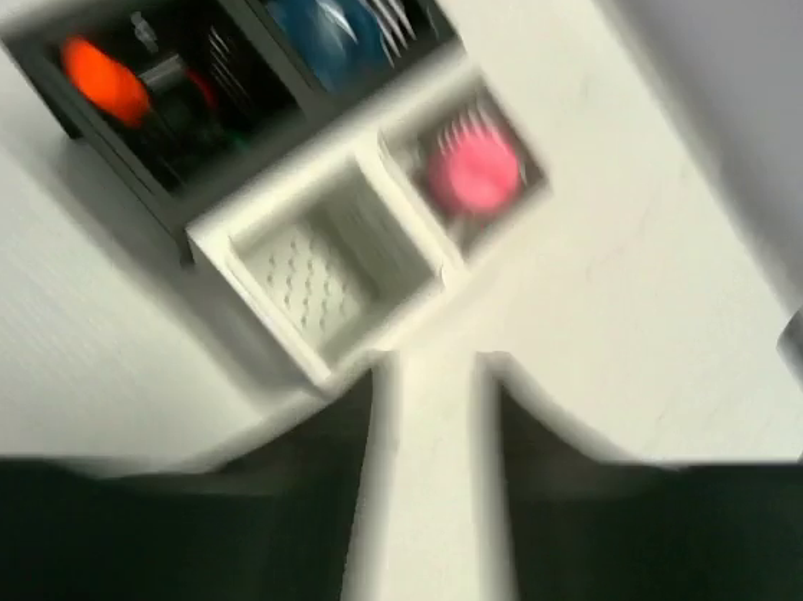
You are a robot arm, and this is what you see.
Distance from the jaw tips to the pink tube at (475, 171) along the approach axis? about 14.7 cm
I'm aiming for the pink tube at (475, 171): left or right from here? right
